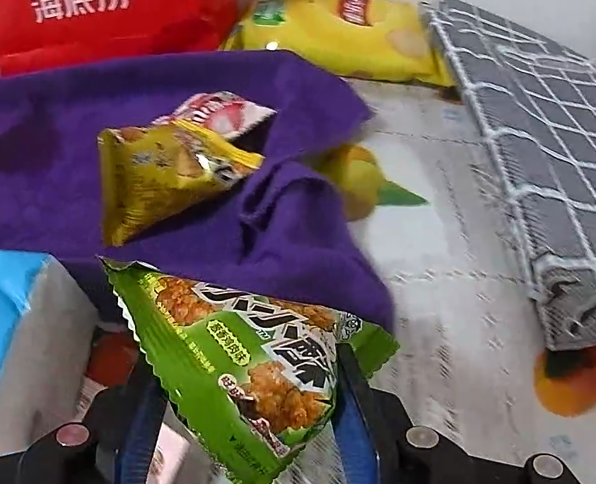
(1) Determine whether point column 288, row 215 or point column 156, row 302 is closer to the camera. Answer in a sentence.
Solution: The nearer to the camera, of point column 288, row 215 and point column 156, row 302, is point column 156, row 302.
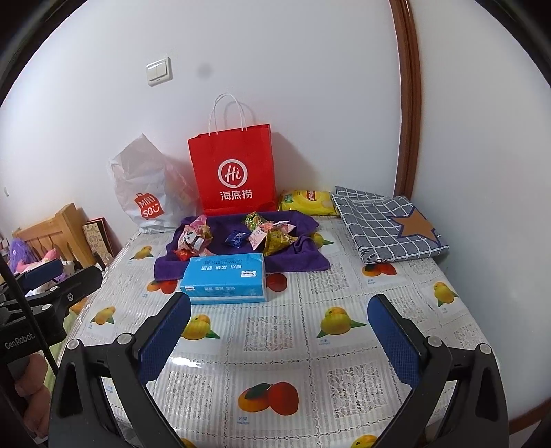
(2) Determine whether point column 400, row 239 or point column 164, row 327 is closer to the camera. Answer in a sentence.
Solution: The nearer to the camera, of point column 400, row 239 and point column 164, row 327, is point column 164, row 327.
